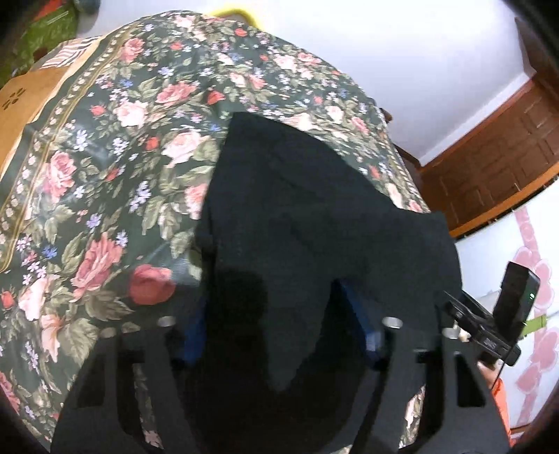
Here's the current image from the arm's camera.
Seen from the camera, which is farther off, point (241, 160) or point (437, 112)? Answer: point (437, 112)
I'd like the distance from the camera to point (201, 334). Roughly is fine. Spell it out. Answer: eight centimetres
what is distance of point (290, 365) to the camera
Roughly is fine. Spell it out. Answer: nine centimetres
